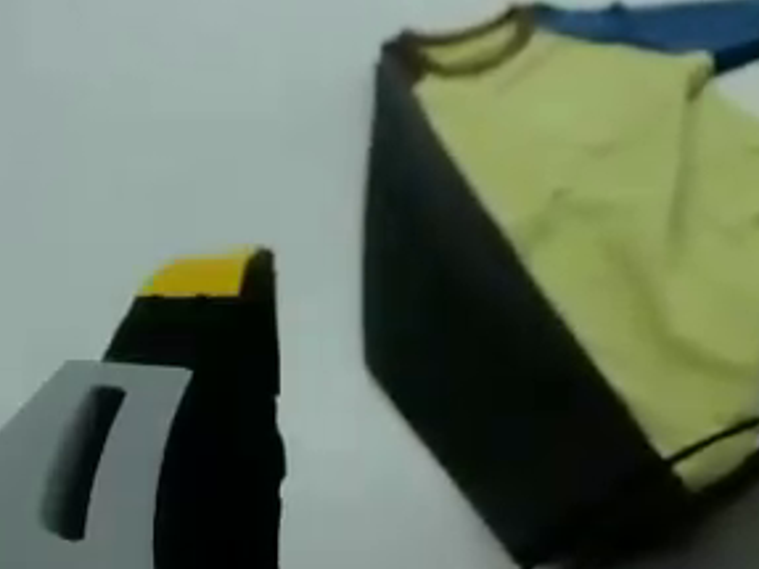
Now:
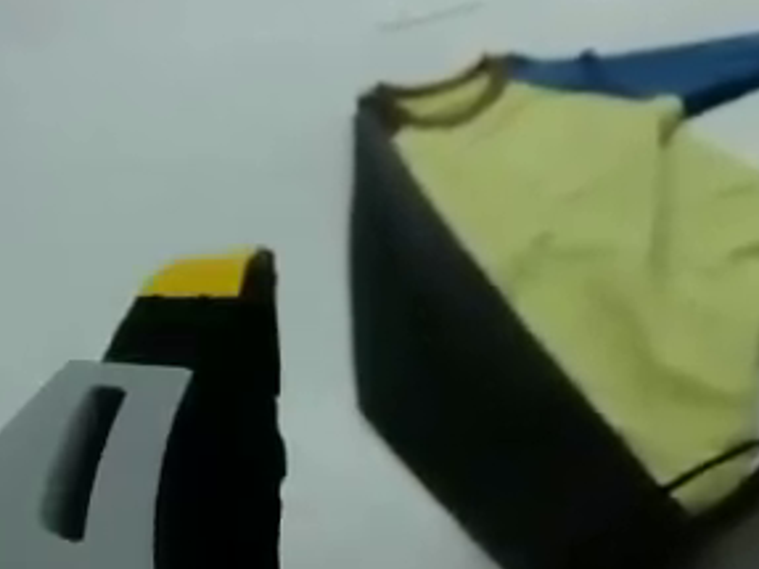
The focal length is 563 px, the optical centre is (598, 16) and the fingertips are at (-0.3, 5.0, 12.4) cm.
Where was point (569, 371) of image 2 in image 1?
[580, 334]
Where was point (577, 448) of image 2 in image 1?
[583, 416]
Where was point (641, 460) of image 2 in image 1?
[646, 431]
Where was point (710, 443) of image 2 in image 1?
[716, 417]
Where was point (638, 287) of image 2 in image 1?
[656, 248]
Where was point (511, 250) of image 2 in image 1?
[529, 205]
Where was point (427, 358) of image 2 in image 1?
[437, 317]
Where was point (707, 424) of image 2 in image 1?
[715, 397]
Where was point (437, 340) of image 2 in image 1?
[449, 297]
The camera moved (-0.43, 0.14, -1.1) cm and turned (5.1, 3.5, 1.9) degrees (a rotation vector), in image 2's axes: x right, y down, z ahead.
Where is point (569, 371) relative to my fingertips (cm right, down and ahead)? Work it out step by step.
Same point in image 1: (580, 334)
Lens distortion: too large to triangulate
Depth ≈ 27.3 cm
Right of the camera ≈ -1.6 cm
Down from the camera ≈ 20.2 cm
Offset = (right, down, depth) - fingertips = (-1.6, 20.2, 27.3) - (-0.3, 5.0, 12.4) = (-1.3, 15.2, 14.9) cm
Between the fingers? no
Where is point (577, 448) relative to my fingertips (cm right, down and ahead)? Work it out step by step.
Same point in image 1: (583, 416)
Lens distortion: too large to triangulate
Depth ≈ 22.7 cm
Right of the camera ≈ -1.1 cm
Down from the camera ≈ 22.3 cm
Offset = (right, down, depth) - fingertips = (-1.1, 22.3, 22.7) - (-0.3, 5.0, 12.4) = (-0.8, 17.3, 10.3) cm
Between the fingers? no
